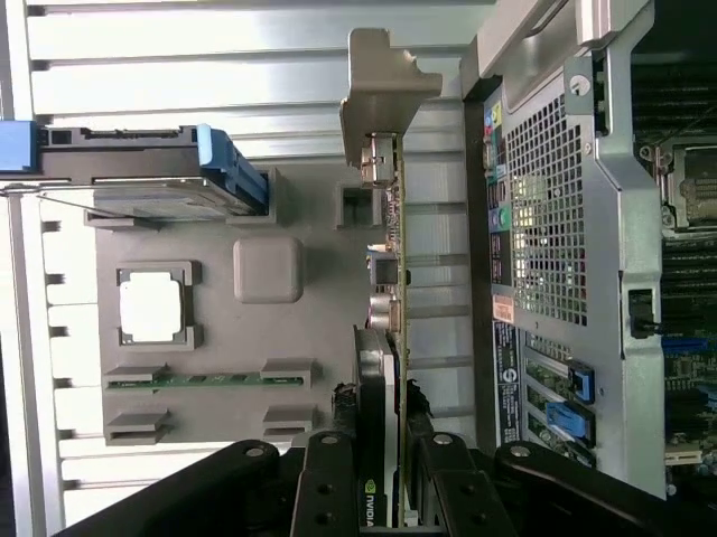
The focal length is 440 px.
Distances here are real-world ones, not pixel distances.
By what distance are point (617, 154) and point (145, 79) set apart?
1.058 feet

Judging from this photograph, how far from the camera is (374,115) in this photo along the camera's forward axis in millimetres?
132

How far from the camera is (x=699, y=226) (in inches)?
12.76

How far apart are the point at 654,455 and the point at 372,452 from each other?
0.12 meters

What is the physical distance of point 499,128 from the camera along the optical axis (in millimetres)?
294

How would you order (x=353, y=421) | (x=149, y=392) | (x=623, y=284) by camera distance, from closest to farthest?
(x=353, y=421) → (x=623, y=284) → (x=149, y=392)

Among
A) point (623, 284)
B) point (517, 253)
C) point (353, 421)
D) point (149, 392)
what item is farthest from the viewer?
point (149, 392)

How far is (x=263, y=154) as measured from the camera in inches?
13.17

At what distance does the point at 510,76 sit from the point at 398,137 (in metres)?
0.17

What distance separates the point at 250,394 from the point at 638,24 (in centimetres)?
31.7

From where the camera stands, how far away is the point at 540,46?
0.23 meters

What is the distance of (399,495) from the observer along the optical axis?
0.13m

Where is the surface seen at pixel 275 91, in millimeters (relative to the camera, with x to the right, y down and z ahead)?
(-62, -138, 333)

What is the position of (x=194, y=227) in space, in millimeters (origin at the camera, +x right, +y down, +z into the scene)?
(-121, -34, 327)

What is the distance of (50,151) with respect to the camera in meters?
0.18

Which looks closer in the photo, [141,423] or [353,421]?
[353,421]

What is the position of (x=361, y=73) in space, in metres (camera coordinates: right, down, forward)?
(0.001, -0.054, 0.118)

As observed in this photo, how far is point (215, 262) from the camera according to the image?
329 millimetres

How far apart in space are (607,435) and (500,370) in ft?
0.46

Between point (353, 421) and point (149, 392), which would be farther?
point (149, 392)

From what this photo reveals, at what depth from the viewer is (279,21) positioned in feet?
1.08

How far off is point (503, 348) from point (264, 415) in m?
0.19

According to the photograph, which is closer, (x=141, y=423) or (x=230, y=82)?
(x=141, y=423)
